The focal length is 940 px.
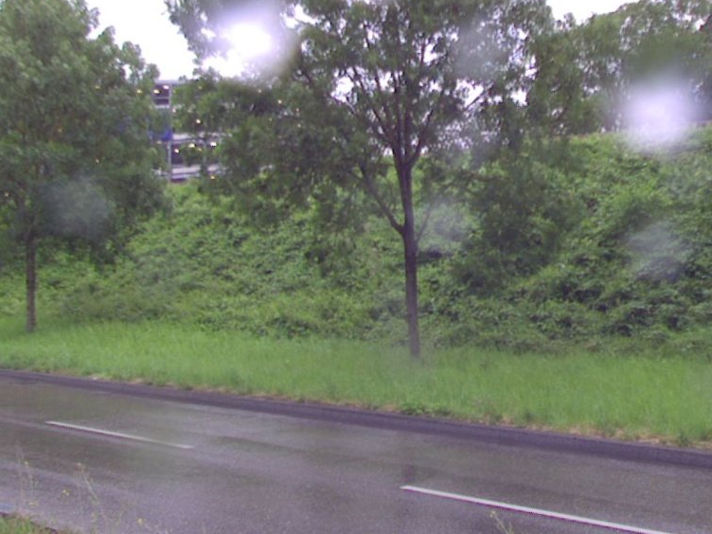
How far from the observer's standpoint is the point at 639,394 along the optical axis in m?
12.4

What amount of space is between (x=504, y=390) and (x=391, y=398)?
1562mm

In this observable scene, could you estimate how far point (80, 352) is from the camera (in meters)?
22.6

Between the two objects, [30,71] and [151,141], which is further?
[151,141]

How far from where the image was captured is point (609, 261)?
22.0 metres

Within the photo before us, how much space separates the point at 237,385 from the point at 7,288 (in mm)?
27729

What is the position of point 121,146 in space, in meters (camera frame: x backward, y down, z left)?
(-26.19, -3.19, 6.37)

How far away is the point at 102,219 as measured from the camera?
2544 centimetres

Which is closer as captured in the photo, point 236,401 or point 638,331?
point 236,401

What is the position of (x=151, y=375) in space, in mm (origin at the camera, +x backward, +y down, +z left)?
(-16669, 1827, 3532)

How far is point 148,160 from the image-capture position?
1162 inches

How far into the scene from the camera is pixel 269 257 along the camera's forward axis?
3125cm

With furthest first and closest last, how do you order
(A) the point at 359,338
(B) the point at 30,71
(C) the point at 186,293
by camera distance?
(C) the point at 186,293 → (B) the point at 30,71 → (A) the point at 359,338

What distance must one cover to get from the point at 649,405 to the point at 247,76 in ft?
26.2

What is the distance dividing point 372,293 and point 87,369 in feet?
26.7

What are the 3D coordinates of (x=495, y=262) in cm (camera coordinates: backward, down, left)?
(-1548, -7, -232)

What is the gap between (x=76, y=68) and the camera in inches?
1007

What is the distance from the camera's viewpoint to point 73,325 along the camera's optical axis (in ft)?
99.0

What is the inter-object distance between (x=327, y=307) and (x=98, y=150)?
9708mm

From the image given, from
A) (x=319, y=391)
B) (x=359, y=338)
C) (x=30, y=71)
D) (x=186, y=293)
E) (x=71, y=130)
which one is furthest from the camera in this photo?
(x=186, y=293)

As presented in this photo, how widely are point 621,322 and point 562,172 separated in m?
4.92

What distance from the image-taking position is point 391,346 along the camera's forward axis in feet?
68.3
